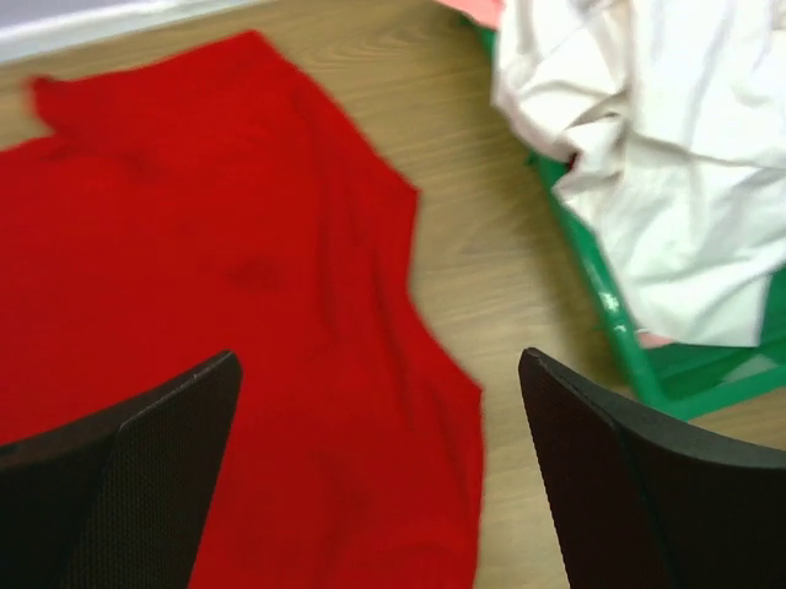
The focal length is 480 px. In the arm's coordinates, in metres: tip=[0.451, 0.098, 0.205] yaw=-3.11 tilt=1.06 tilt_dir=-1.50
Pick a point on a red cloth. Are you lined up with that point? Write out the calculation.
Red cloth: at (203, 209)
Going straight down, the gripper lands at: (409, 374)
Offset right in the image ~ -0.154 m
Offset up in the image ~ 0.127 m
Image right, in the arm's axes = (cos(yaw), sin(yaw)) = (cos(-3.11), sin(-3.11)) = (-1.000, -0.032)
Image up, in the arm's axes = (-sin(yaw), cos(yaw)) = (0.032, -1.000)
Move = offset right * image right + offset up * image up = -0.154 * (-1.000, -0.032) + 0.127 * (0.032, -1.000) = (0.158, -0.122) m
New position = tip + move = (0.451, 0.098) + (0.158, -0.122) = (0.609, -0.024) m
Distance to move = sqrt(0.158**2 + (-0.122)**2) = 0.200 m
Lined up (within 0.02 m)? 0.200 >= 0.02, so no
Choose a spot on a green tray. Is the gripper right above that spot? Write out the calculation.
Green tray: at (685, 381)
Going straight down, the gripper lands at: (409, 374)
Offset right in the image ~ 0.174 m
Offset up in the image ~ -0.008 m
Image right, in the arm's axes = (cos(yaw), sin(yaw)) = (cos(-3.11), sin(-3.11)) = (-1.000, -0.032)
Image up, in the arm's axes = (-sin(yaw), cos(yaw)) = (0.032, -1.000)
Move = offset right * image right + offset up * image up = 0.174 * (-1.000, -0.032) + (-0.008) * (0.032, -1.000) = (-0.174, 0.002) m
New position = tip + move = (0.451, 0.098) + (-0.174, 0.002) = (0.277, 0.100) m
Distance to move = sqrt((-0.174)**2 + 0.002**2) = 0.174 m
Lined up (within 0.02 m)? 0.174 >= 0.02, so no
